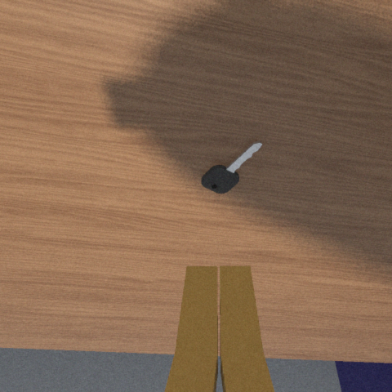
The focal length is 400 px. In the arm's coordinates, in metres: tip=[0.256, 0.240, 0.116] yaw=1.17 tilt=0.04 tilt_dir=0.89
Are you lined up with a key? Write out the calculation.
Key: at (227, 173)
Going straight down, the gripper lands at: (209, 92)
Gap right in the image: about 0.010 m
Gap up in the image: about -0.058 m
Image right, in the arm's axes = (cos(yaw), sin(yaw)) = (cos(1.17), sin(1.17)) = (0.390, 0.921)
Image up, in the arm's axes = (-sin(yaw), cos(yaw)) = (-0.921, 0.390)
Move = gap right * image right + gap up * image up = 0.010 * (0.390, 0.921) + (-0.058) * (-0.921, 0.390) = (0.057, -0.013) m
Target = tip + move = (0.256, 0.240) + (0.057, -0.013) = (0.313, 0.227) m
Length of the move = sqrt(0.057^2 + (-0.013)^2) = 0.058 m
Lined up (within 0.02 m)? 0.058 >= 0.02, so no
